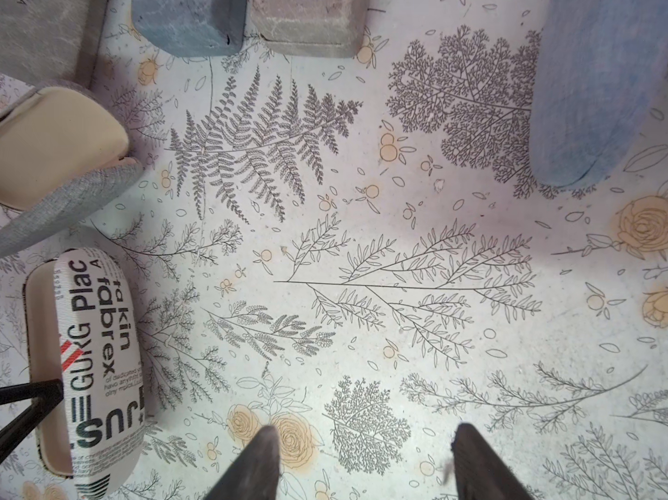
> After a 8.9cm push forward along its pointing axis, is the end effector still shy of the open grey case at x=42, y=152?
yes
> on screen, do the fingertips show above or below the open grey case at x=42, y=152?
below
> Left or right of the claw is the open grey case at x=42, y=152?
left
